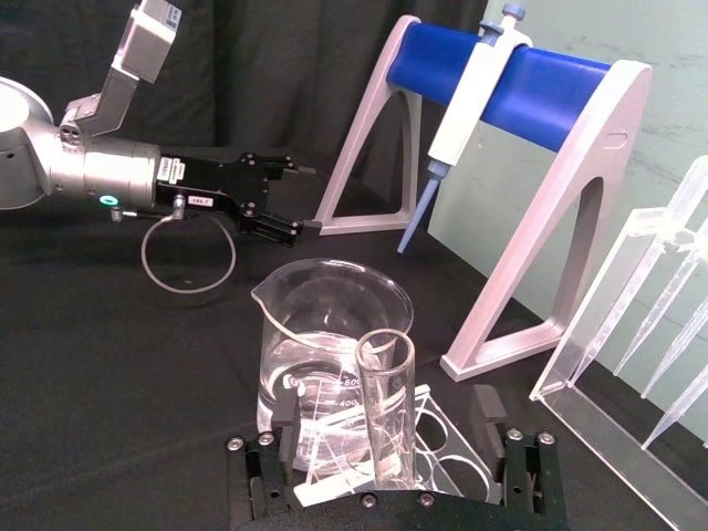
[request] Say which is more distant from the camera: the point at (227, 175) or the point at (544, 330). Answer in a sentence.
[reply] Of the point at (227, 175) and the point at (544, 330), the more distant from the viewpoint is the point at (544, 330).
[request] What's the additional depth of the point at (654, 346) compared with the point at (266, 191)? (in millimeters) Answer in a sentence.
[reply] The difference in camera distance, the point at (654, 346) minus the point at (266, 191), is 265 millimeters.
[request] please estimate depth for the point at (21, 328)
(in millimeters) Answer in a sentence.
[reply] In camera coordinates, the point at (21, 328) has a depth of 357 millimeters.
[request] Work out which of the point at (573, 503) and the point at (591, 403) is closer to the camera. Answer in a sentence.
[reply] Comparing how far the point at (573, 503) and the point at (591, 403) are from the camera, the nearer is the point at (573, 503).
